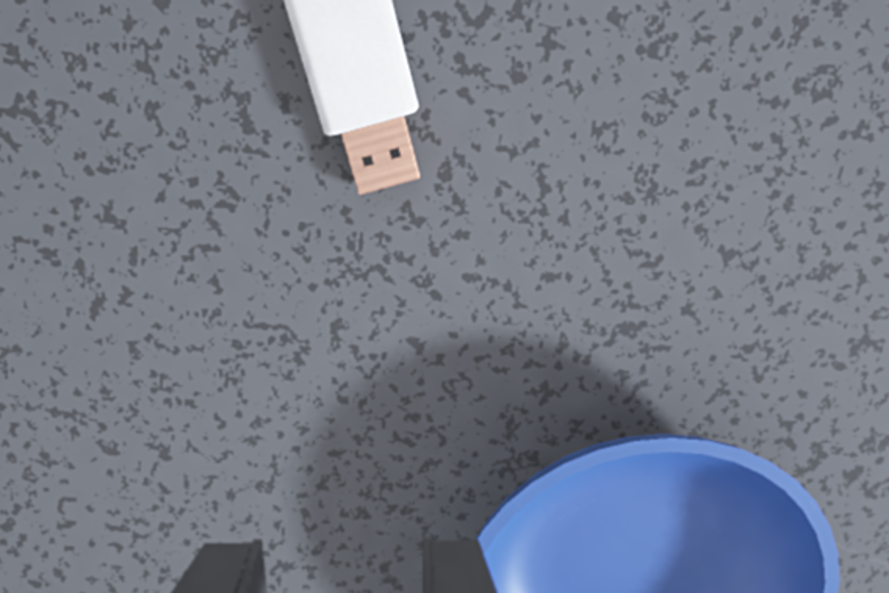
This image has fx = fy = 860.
(1) What is the depth value of the plug? Roughly is fine.
Solution: It's about 15 cm away.
(2) Sideways, where's the bowl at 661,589 compared to the fingertips? Roughly is fine.
Solution: From here, 7 cm to the right.
(3) Does reaching pixel 888,570 mean moving the hand left or right?
Solution: right
(4) What's the depth to the bowl? Roughly is fine.
Solution: 20 cm, roughly.
(5) Please say if pixel 586,553 is on the left or right of the tool.
Solution: I'm going with right.
(6) Is the robot's tool lined up with the plug, allowing 3 cm of error? Return a boolean.
Solution: false
